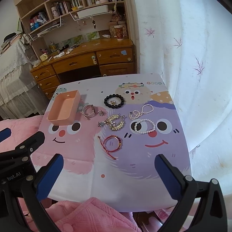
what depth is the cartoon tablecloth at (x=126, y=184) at That's 28.7 centimeters.
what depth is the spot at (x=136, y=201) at That's 24.8 centimeters.
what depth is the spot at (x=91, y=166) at That's 33.3 centimeters.
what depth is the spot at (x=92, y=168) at That's 32.9 centimeters.
